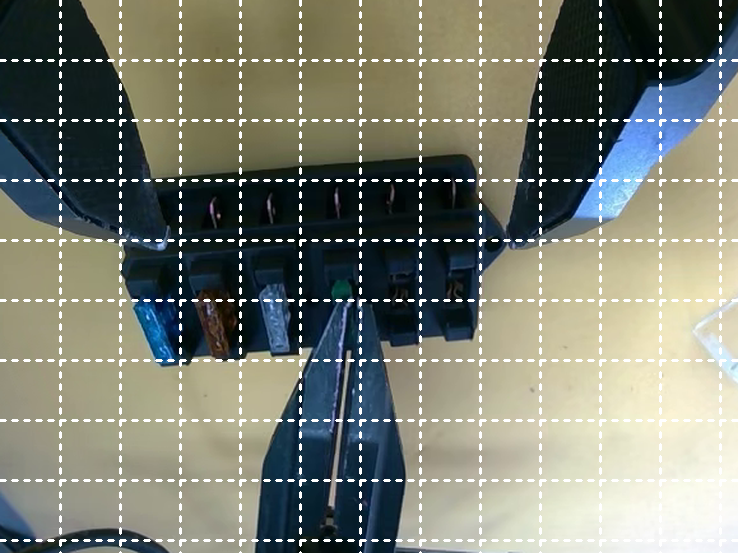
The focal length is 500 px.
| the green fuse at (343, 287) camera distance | 0.13 m |
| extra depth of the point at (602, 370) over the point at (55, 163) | 0.13 m |
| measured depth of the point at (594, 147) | 0.07 m |
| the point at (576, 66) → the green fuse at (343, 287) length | 0.08 m |
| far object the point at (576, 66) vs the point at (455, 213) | The point at (455, 213) |
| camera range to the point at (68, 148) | 0.07 m |
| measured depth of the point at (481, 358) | 0.19 m |
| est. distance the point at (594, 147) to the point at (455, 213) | 0.06 m |
